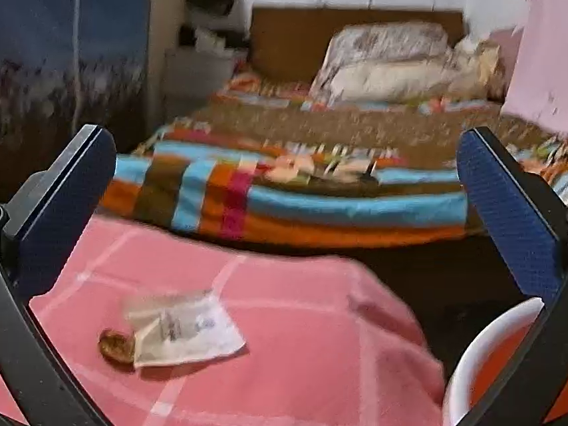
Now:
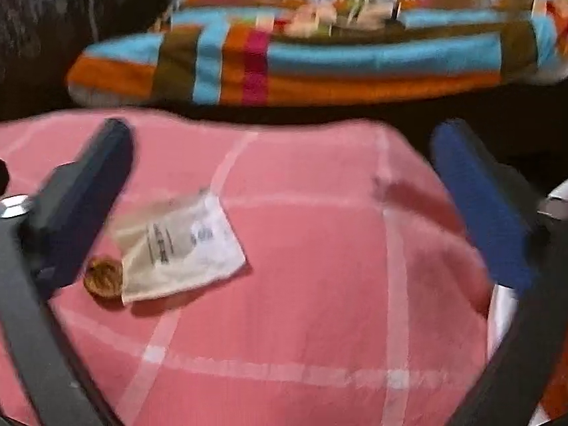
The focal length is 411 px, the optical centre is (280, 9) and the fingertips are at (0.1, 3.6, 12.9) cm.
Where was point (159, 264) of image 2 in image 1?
[168, 342]
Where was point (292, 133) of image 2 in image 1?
[276, 260]
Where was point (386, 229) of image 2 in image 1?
[359, 332]
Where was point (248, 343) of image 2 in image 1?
[245, 403]
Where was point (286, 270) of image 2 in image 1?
[277, 353]
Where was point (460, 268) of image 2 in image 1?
[419, 369]
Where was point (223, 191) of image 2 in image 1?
[223, 293]
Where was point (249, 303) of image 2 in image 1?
[246, 375]
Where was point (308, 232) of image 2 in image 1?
[295, 328]
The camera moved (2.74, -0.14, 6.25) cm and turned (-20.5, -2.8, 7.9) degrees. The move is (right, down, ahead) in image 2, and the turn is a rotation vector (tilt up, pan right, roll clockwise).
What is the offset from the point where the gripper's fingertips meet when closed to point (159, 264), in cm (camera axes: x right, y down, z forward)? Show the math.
Same point in image 1: (168, 342)
Lens distortion: too large to triangulate
Depth by eye ≈ 16.7 cm
Right of the camera ≈ -5.9 cm
Down from the camera ≈ 12.5 cm
Offset = (right, down, depth) - fingertips = (-5.9, 12.5, 16.7) - (0.1, 3.6, 12.9) = (-6.0, 8.9, 3.8) cm
Is that point where the fingertips would close? no
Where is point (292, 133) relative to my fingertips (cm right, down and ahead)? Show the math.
Same point in image 1: (276, 260)
Lens distortion: too large to triangulate
Depth by eye ≈ 31.7 cm
Right of the camera ≈ 1.0 cm
Down from the camera ≈ 9.9 cm
Offset = (right, down, depth) - fingertips = (1.0, 9.9, 31.7) - (0.1, 3.6, 12.9) = (0.9, 6.3, 18.8) cm
Is that point where the fingertips would close? no
